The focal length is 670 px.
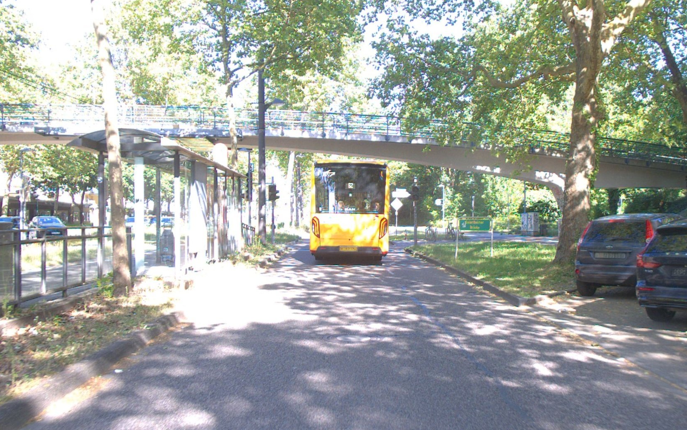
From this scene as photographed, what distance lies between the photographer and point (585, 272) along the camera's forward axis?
1215 centimetres

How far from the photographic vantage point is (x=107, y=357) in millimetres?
6685

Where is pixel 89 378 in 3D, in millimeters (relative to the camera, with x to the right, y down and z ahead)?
(-2299, 1412, 6145)

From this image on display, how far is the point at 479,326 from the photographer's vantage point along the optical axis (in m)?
9.37

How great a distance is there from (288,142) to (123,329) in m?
28.0

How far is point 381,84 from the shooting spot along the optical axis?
72.9 ft

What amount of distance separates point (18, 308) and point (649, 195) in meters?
40.7

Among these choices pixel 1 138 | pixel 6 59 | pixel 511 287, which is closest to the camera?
pixel 511 287

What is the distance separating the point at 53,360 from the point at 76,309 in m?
3.01

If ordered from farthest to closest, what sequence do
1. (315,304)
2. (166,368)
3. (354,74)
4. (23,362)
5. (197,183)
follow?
(354,74)
(197,183)
(315,304)
(166,368)
(23,362)

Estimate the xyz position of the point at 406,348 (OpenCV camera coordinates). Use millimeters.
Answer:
(737, 1492, 7804)

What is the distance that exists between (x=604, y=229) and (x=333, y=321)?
560cm

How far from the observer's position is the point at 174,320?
929 cm

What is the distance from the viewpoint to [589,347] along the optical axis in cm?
793

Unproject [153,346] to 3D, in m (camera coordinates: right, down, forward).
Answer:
(-2.21, 1.46, 7.90)

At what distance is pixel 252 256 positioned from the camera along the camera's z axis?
70.3ft

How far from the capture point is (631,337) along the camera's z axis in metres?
8.23

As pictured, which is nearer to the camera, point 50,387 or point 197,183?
point 50,387

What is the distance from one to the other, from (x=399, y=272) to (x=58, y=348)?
12806 mm

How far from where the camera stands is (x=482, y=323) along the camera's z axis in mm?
9670

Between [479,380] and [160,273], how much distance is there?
892cm

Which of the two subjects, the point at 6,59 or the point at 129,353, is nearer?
the point at 129,353

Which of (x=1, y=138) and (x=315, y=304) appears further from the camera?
(x=1, y=138)
